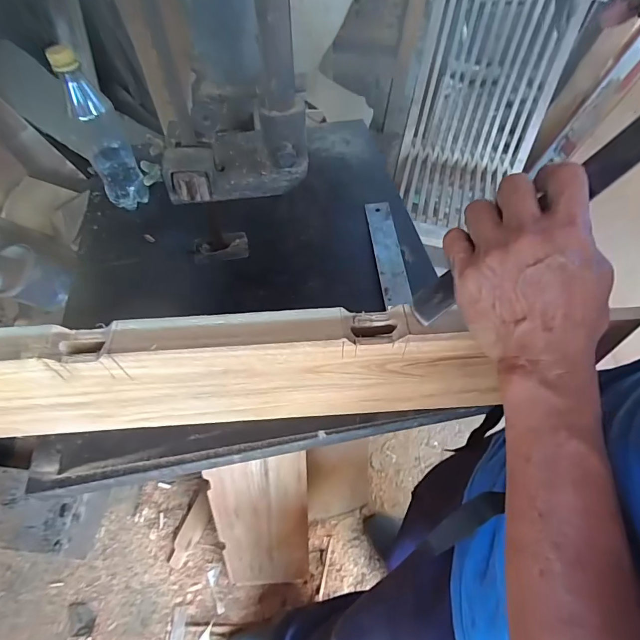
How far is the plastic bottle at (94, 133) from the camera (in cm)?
55.5
